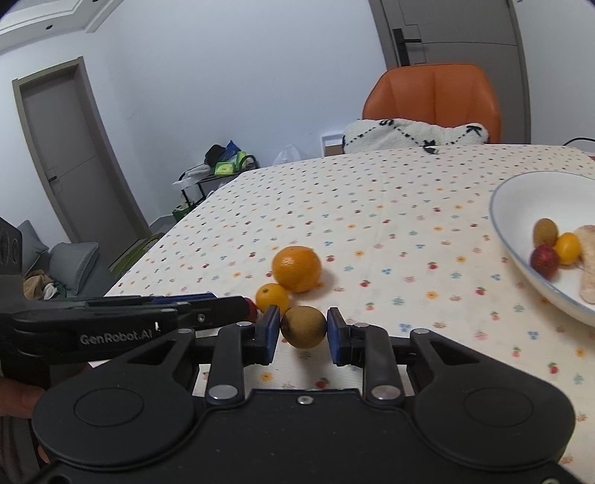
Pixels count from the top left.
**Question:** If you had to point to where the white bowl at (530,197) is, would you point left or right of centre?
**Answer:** Right

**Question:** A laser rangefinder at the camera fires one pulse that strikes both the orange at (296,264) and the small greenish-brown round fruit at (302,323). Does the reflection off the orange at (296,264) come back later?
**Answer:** Yes

